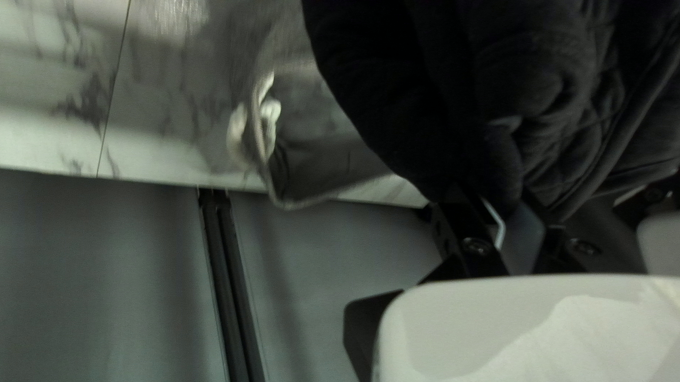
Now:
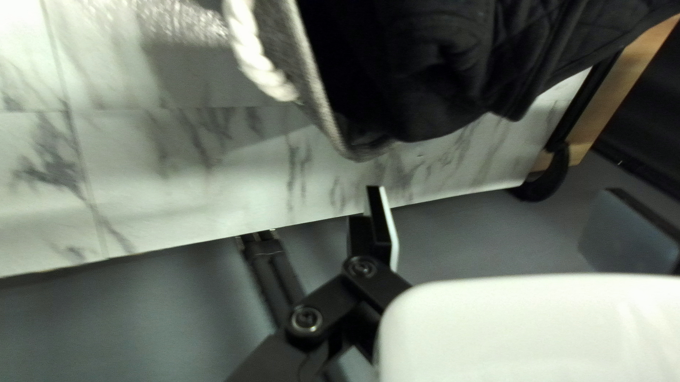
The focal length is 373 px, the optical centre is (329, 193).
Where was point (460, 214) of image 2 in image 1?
[368, 218]
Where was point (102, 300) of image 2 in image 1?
[86, 206]
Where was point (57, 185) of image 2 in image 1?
[85, 119]
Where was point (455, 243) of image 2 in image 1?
[356, 238]
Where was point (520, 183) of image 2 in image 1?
[421, 207]
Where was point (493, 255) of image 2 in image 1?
[378, 254]
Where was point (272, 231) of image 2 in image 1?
[226, 191]
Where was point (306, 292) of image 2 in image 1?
[238, 242]
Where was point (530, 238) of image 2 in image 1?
[410, 249]
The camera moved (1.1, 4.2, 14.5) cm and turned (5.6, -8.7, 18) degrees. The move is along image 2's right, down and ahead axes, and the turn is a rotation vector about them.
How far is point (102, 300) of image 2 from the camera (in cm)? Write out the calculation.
Same point in image 1: (86, 206)
Lens distortion: small
Corrected for the turn = (86, 206) rotated by (-5.6, 8.7, -18) degrees = (176, 301)
Shift in x = 176 - 102 = 74 px
Pixels from centre = 176 - 329 = -153 px
Depth = (focal length * move right - pixels from centre * move ahead) / shift = (373 * 1.1 - (-153) * 14.5) / 74 = (410.3 - (-2218.5)) / 74 = 2628.8 / 74 = 35.5 cm
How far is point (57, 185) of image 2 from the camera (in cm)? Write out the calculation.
Same point in image 1: (85, 119)
Lens distortion: small
Corrected for the turn = (85, 119) rotated by (-5.6, 8.7, -18) degrees = (155, 224)
Shift in x = 155 - 57 = 98 px
Pixels from centre = 155 - 329 = -174 px
Depth = (focal length * move right - pixels from centre * move ahead) / shift = (373 * 1.1 - (-174) * 14.5) / 98 = (410.3 - (-2523)) / 98 = 2933.3 / 98 = 29.9 cm
